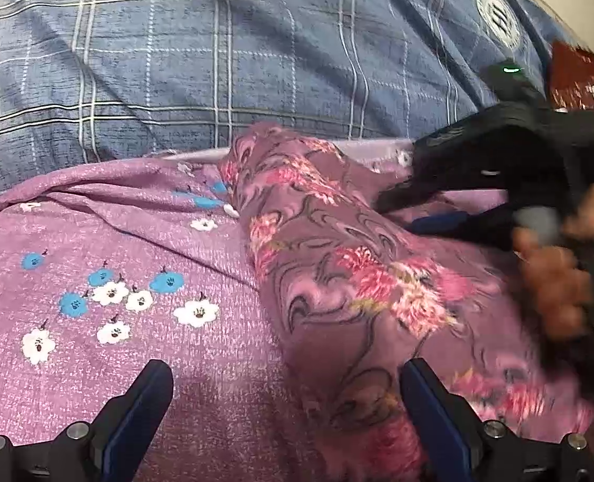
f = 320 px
From where the camera sits, does the surface at (45,227) lie nearer than the small floral garment seen at (345,267)? Return a boolean.
Answer:
False
how far between the blue plaid bedcover seen at (145,62) and the small floral garment seen at (345,267)
Answer:
Roughly 292 millimetres.
How distant is the surface at (230,275) from the surface at (105,344)?
Answer:
Close to 91 millimetres.
what depth is the surface at (105,344) at
Answer:
Maybe 144 millimetres.
